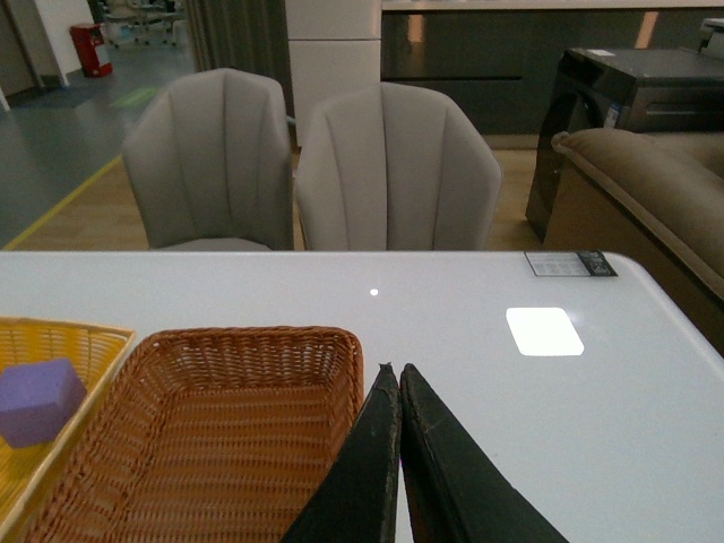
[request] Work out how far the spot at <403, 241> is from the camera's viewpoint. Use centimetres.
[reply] 106.7cm
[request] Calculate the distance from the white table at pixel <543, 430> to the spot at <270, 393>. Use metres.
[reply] 0.305m
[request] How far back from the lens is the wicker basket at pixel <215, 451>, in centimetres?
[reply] 44.3cm
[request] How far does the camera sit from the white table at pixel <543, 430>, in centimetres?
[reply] 49.6cm
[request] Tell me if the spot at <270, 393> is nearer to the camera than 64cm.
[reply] Yes
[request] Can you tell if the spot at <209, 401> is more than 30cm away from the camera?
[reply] Yes
